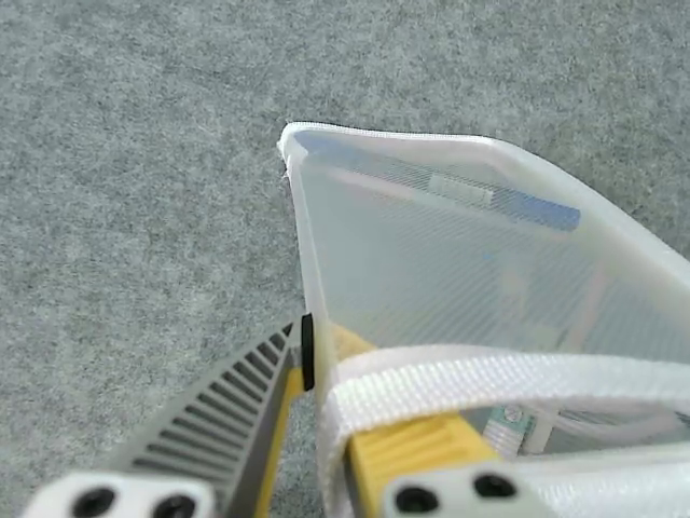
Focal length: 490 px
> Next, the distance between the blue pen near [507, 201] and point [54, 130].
232 mm
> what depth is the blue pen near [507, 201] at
208 mm
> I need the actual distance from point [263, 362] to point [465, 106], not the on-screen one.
252 mm
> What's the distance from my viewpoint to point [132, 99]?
267 mm
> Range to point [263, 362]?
77 mm
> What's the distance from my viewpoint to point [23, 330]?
256 mm
